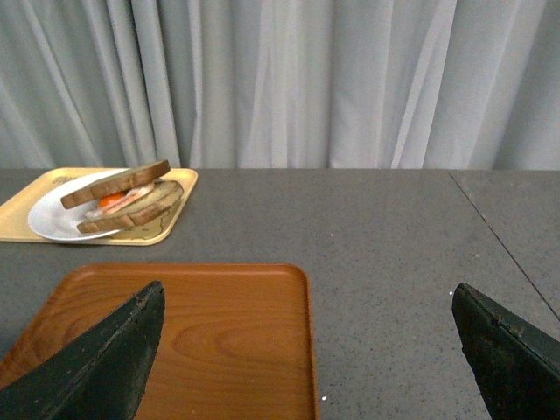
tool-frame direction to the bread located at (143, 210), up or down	down
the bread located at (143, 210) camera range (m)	0.483
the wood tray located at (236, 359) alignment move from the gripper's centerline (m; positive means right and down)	(-0.052, +0.230)
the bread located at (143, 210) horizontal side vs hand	left
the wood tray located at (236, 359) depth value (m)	0.348
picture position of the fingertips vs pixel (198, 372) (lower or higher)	higher
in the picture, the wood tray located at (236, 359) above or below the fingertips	below
